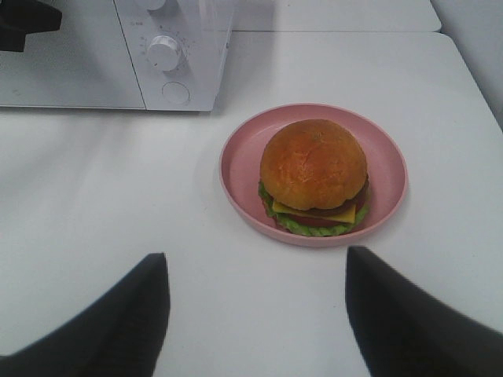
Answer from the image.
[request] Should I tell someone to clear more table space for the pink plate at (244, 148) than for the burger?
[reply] yes
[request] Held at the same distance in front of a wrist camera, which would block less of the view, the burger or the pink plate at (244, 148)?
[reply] the burger
